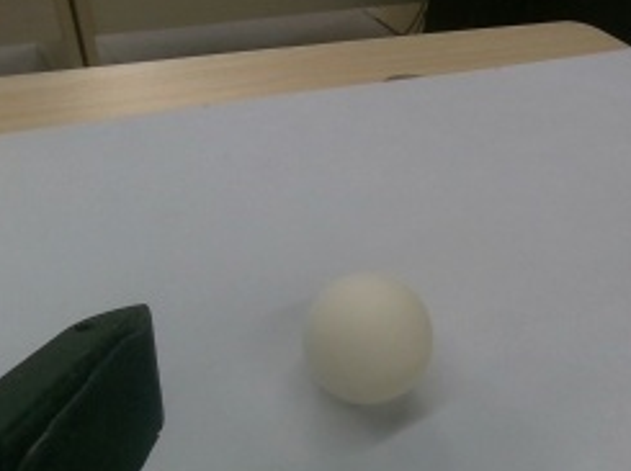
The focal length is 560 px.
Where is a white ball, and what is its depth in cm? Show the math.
Pixel: (369, 325)
Edge pixels: (368, 274), (368, 402)
Size in the image = 402 - 274 = 128 px
Physical size: about 3.7 cm
Distance = focal length * physical size / size in the image = 560 * 3.7 / 128 = 16.2 cm
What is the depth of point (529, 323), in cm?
21.3
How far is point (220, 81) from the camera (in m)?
0.353
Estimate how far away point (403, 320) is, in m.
0.160
